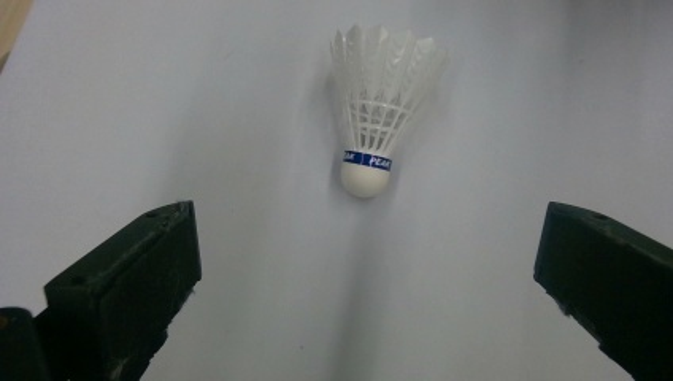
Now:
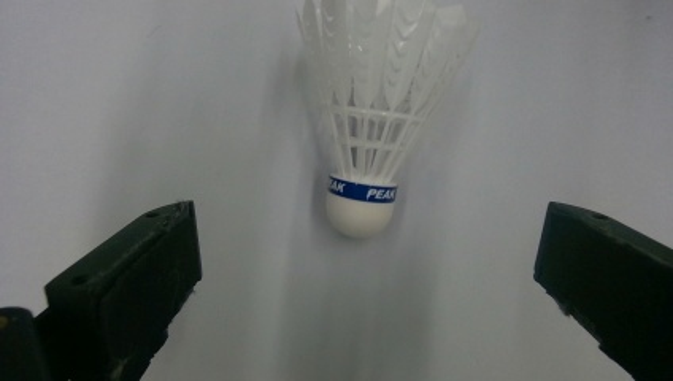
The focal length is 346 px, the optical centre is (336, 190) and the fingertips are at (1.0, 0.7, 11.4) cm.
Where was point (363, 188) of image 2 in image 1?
[367, 157]
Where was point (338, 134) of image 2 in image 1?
[352, 119]
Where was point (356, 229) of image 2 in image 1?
[361, 187]
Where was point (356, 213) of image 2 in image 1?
[361, 175]
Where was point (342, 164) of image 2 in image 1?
[353, 140]
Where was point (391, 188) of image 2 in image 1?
[387, 159]
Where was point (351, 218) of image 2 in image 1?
[357, 179]
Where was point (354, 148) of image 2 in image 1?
[362, 128]
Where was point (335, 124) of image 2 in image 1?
[350, 112]
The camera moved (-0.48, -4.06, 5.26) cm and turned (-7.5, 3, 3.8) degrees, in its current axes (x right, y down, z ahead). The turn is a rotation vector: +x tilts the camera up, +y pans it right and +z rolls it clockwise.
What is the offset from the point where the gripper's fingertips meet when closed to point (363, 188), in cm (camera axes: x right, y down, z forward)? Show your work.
Same point in image 1: (367, 157)
Lens distortion: small
Corrected for the turn = (367, 157) rotated by (7.5, -3, -3.8) degrees = (345, 109)
Parallax in y = 109 − 188 = -79 px
Pixels from centre = 109 − 190 = -81 px
Depth = (focal length × move down − pixels from centre × move ahead) ÷ parallax = (346 × (-4.06) − (-81) × 5.26) ÷ (-79) = (-1404.76 − (-426.06)) ÷ (-79) = -978.7 ÷ (-79) = 12.4 cm
Right of the camera = (x − centre x) × depth ÷ focal length = (363 − 336) × 12.4 ÷ 346 = 1.0 cm
Down from the camera = (y − centre y) × depth ÷ focal length = (188 − 190) × 12.4 ÷ 346 = -0.1 cm
Offset = (right, down, depth) − fingertips = (1.0, -0.1, 12.4) − (1.0, 0.7, 11.4) = (0.0, -0.8, 1.0) cm
Between the fingers? maybe
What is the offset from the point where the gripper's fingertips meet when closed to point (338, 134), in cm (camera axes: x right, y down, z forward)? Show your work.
Same point in image 1: (352, 119)
Lens distortion: small
Corrected for the turn = (352, 119) rotated by (7.5, -3, -3.8) degrees = (328, 70)
Parallax in y = 70 − 134 = -64 px
Pixels from centre = 70 − 190 = -120 px
Depth = (focal length × move down − pixels from centre × move ahead) ÷ parallax = (346 × (-4.06) − (-120) × 5.26) ÷ (-64) = (-1404.76 − (-631.2)) ÷ (-64) = -773.56 ÷ (-64) = 12.1 cm
Right of the camera = (x − centre x) × depth ÷ focal length = (338 − 336) × 12.1 ÷ 346 = 0.1 cm
Down from the camera = (y − centre y) × depth ÷ focal length = (134 − 190) × 12.1 ÷ 346 = -2.0 cm
Offset = (right, down, depth) − fingertips = (0.1, -2.0, 12.1) − (1.0, 0.7, 11.4) = (-0.9, -2.7, 0.7) cm
Between the fingers? no
